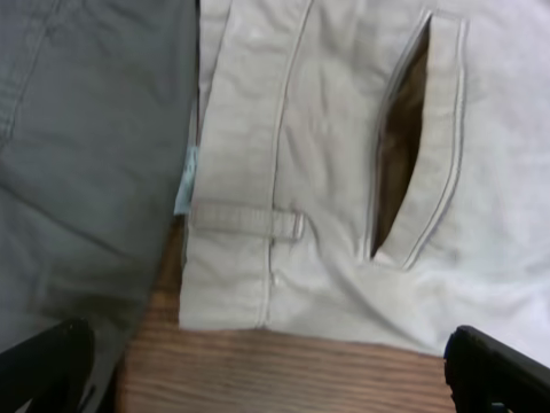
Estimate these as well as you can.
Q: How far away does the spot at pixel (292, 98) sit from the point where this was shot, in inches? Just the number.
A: 8.0
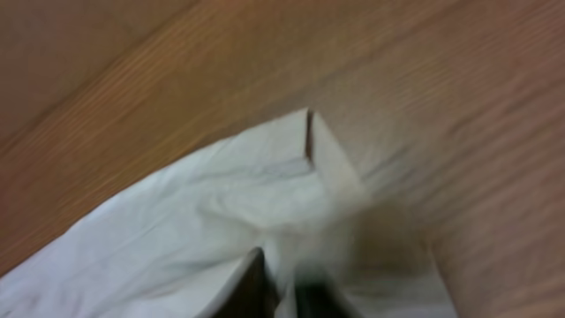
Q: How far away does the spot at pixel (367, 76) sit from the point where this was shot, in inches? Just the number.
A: 9.7
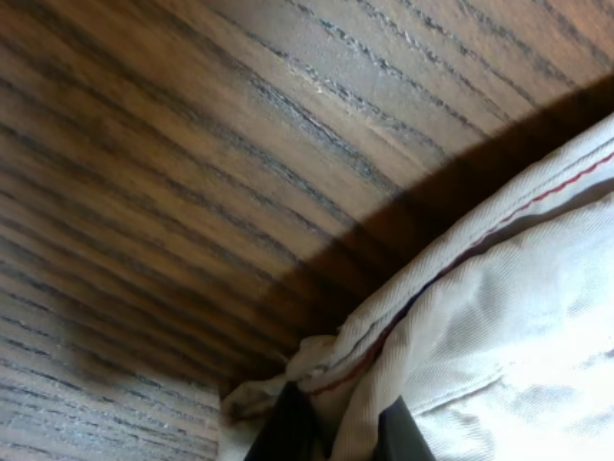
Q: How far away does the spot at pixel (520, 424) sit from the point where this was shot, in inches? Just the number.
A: 4.4
